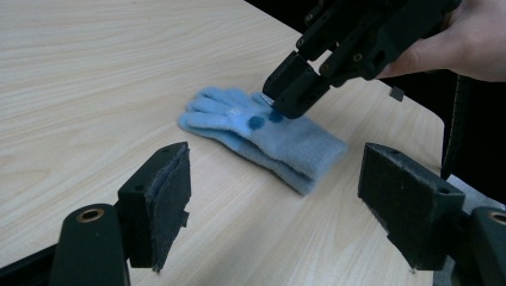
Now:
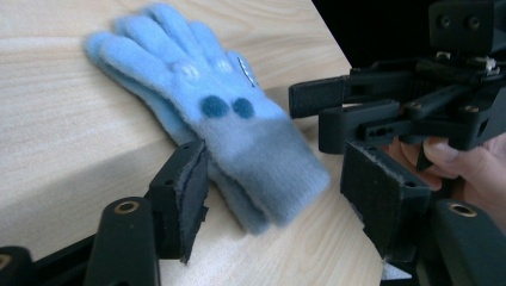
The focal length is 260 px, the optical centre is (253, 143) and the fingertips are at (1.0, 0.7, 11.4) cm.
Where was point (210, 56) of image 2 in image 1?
[243, 103]
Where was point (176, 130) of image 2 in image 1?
[238, 147]
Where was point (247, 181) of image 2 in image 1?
[287, 158]
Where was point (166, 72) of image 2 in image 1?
[222, 117]
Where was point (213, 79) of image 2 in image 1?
[248, 111]
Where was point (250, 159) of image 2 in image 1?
[286, 145]
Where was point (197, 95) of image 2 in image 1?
[244, 120]
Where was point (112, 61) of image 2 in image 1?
[195, 124]
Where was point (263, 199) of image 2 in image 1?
[300, 165]
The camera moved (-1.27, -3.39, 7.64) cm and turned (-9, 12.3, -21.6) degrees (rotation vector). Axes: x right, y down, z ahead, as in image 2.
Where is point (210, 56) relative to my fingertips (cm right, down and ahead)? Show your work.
Match in image 1: (243, 103)
Lens distortion: small
Without the rotation = (243, 103) rotated by (9, -12.3, 21.6) degrees = (210, 47)
Shift in y = 47 - 56 = -9 px, too small to triangulate
Depth by eye ~ 15.0 cm
Right of the camera = (x - centre x) * depth / focal length = (210 - 253) * 15.0 / 260 = -2.5 cm
Down from the camera = (y - centre y) * depth / focal length = (56 - 143) * 15.0 / 260 = -5.0 cm
Offset = (right, down, depth) - fingertips = (-2.5, -5.0, 15.0) - (1.0, 0.7, 11.4) = (-3.5, -5.7, 3.6) cm
Between the fingers? no
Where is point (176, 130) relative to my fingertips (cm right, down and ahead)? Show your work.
Match in image 1: (238, 147)
Lens distortion: small
Without the rotation = (238, 147) rotated by (9, -12.3, 21.6) degrees = (189, 89)
Shift in y = 89 - 130 = -41 px
Pixels from centre = 89 - 143 = -54 px
Depth = (focal length * move down - pixels from centre * move ahead) / shift = (260 * (-3.39) - (-54) * 7.64) / (-41) = (-881.4 - (-412.56)) / (-41) = -468.84 / (-41) = 11.4 cm
Right of the camera = (x - centre x) * depth / focal length = (176 - 253) * 11.4 / 260 = -3.4 cm
Down from the camera = (y - centre y) * depth / focal length = (130 - 143) * 11.4 / 260 = -0.6 cm
Offset = (right, down, depth) - fingertips = (-3.4, -0.6, 11.4) - (1.0, 0.7, 11.4) = (-4.4, -1.3, 0.0) cm
Between the fingers? maybe
